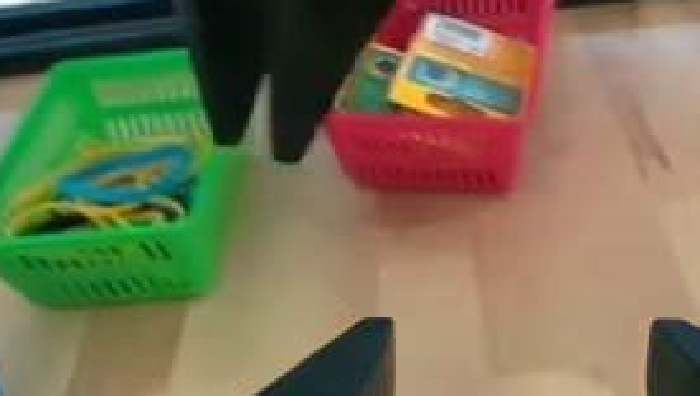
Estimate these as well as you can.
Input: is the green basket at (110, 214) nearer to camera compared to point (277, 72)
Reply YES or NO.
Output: NO
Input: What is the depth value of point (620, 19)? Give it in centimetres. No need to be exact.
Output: 54 centimetres
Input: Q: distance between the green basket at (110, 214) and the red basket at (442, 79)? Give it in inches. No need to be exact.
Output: 7 inches
